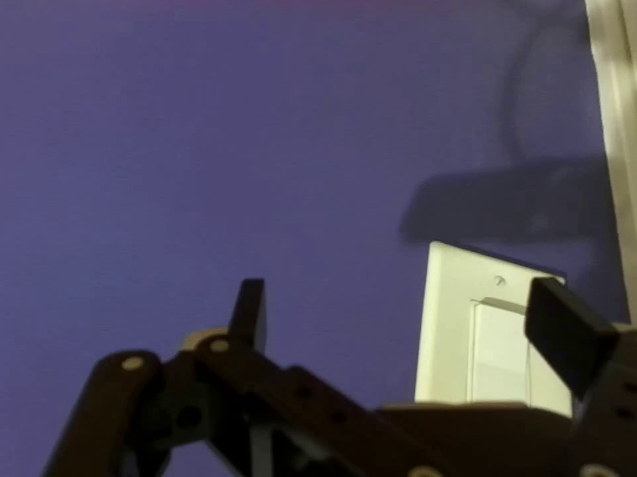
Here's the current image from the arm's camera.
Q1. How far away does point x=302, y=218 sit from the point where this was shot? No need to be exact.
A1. About 26 cm

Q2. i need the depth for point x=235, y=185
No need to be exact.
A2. About 26 cm

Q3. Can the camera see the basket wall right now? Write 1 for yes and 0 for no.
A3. 0

